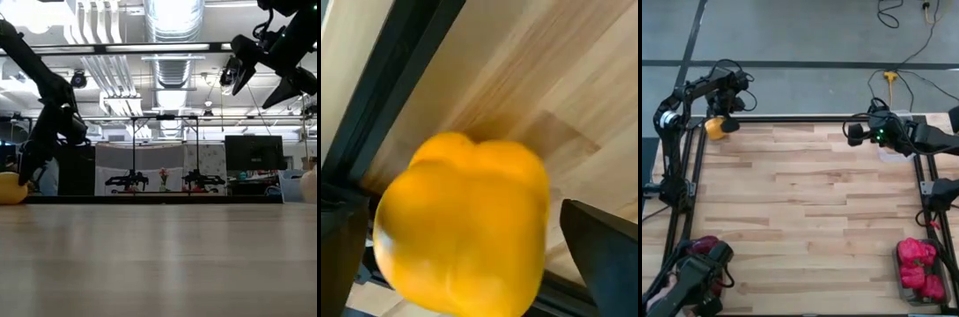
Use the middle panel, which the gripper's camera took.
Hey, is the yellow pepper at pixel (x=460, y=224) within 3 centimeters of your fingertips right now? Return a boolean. true
